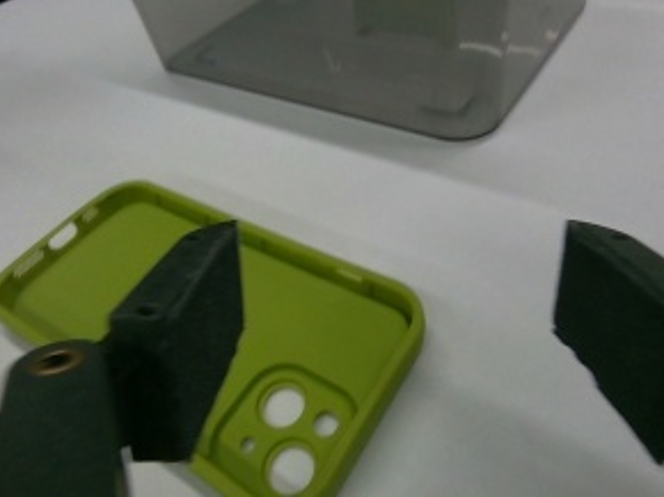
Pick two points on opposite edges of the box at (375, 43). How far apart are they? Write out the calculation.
Real size ≈ 22.9 cm
Edge pixels: (154, 43), (557, 43)
Size in the image = 557 − 154 = 403 px
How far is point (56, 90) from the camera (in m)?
0.322
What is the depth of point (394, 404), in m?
0.143
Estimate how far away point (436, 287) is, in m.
0.169
